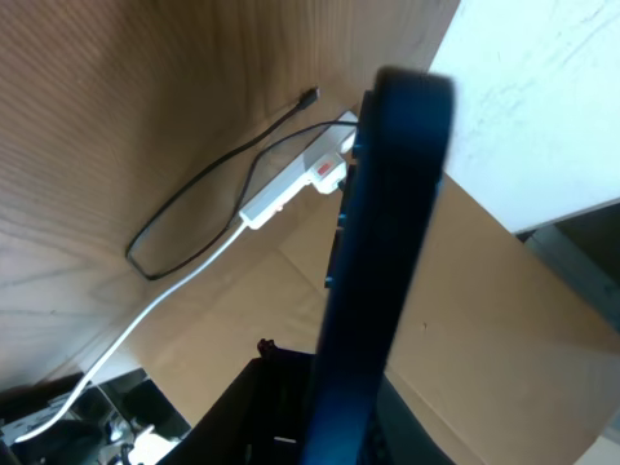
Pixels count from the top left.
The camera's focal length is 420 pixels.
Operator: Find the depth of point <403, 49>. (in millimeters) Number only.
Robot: 540
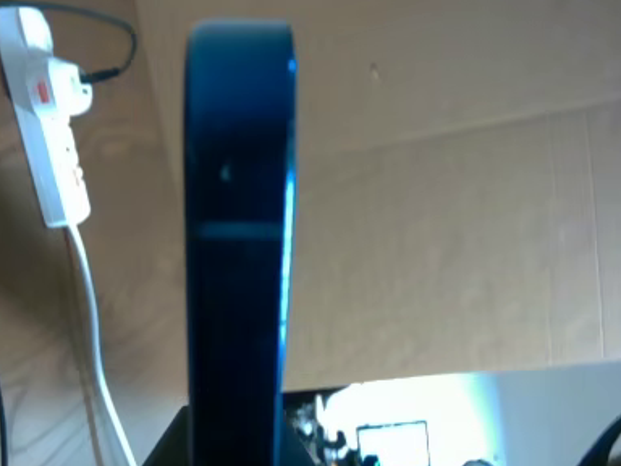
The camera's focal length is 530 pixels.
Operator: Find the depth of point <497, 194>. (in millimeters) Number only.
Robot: 870
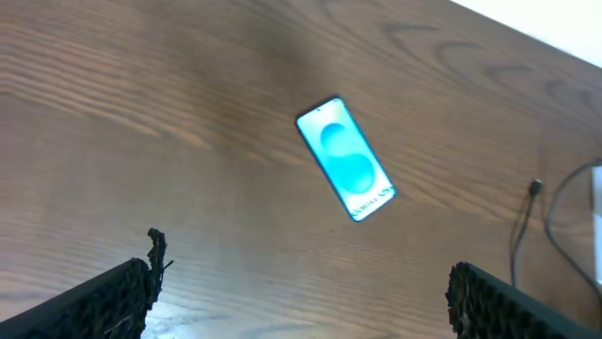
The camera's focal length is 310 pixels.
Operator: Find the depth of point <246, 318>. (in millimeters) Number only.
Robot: 347
